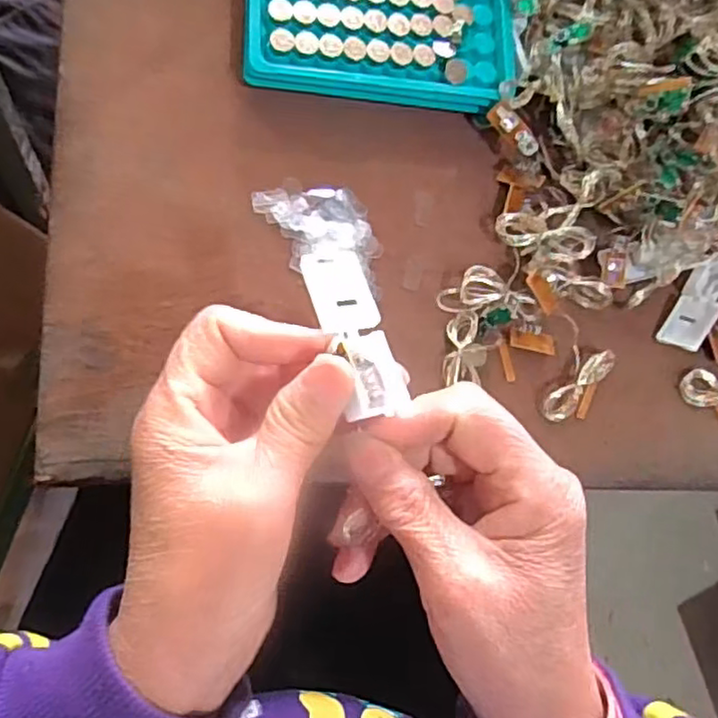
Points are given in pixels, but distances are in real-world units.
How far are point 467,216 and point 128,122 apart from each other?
170mm

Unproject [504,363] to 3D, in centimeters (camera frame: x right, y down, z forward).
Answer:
(6.8, 0.3, 33.1)

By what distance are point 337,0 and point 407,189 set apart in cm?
9.4

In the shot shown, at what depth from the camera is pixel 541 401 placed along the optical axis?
0.331 meters

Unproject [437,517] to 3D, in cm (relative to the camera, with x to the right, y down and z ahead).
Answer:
(2.3, 5.0, 20.4)

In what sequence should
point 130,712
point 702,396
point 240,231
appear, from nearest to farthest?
point 130,712 → point 240,231 → point 702,396

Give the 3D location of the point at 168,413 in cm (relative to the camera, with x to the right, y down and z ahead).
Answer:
(-6.0, 1.7, 19.8)

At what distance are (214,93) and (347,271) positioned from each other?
6.27 inches

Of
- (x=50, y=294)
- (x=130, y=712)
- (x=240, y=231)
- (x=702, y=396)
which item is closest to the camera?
(x=130, y=712)

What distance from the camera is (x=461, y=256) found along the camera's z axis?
341mm

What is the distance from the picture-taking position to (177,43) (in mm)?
331

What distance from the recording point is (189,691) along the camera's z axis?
0.189m

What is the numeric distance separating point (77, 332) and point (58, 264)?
31mm

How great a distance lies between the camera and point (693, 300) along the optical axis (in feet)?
1.187

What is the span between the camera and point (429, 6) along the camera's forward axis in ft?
1.134

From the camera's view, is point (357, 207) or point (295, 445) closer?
point (295, 445)

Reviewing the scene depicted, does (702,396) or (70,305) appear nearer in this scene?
(70,305)

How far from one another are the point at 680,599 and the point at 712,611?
0.076 metres

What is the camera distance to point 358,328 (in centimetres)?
21.2

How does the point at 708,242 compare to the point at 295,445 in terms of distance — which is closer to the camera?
the point at 295,445

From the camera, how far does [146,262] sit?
0.300 metres

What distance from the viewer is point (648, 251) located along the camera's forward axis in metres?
0.357

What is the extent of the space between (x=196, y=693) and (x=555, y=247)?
0.846 feet
